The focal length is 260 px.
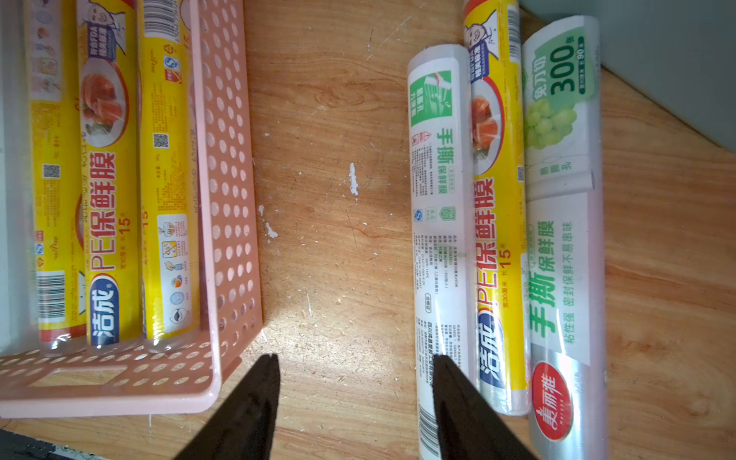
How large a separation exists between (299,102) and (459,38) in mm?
155

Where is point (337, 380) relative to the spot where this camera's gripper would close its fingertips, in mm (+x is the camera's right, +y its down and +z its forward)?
(-23, 83, 145)

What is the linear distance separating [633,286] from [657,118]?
0.14m

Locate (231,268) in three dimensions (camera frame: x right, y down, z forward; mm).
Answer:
(-93, 28, 185)

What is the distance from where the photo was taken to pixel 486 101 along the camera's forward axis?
19.6 centimetres

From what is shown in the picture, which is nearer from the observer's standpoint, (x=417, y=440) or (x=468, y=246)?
(x=468, y=246)

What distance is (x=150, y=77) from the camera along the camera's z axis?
0.21 meters

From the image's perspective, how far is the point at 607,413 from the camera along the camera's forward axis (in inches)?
7.23

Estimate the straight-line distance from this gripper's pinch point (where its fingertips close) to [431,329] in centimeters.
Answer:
11.1

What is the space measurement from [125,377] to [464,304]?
251 mm

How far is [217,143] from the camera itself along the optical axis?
0.18 metres

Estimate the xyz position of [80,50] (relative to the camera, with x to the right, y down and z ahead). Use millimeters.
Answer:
(-233, -136, 213)

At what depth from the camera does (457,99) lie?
187mm

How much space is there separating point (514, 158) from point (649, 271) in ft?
0.53

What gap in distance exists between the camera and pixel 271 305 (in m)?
0.24

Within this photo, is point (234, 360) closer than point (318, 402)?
Yes

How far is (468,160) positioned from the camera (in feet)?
0.63

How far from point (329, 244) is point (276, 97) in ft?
0.46

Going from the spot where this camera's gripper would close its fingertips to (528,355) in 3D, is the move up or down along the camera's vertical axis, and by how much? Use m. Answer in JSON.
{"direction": "down", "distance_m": 0.041}

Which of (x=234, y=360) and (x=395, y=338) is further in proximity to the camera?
(x=395, y=338)

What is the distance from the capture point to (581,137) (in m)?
0.18

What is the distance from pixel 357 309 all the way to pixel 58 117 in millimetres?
300

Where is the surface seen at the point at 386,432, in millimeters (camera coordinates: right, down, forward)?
(24, 177, 237)

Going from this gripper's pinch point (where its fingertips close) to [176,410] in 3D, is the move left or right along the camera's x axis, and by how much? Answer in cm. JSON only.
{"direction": "left", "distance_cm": 11.5}

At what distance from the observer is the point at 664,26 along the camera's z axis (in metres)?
0.17
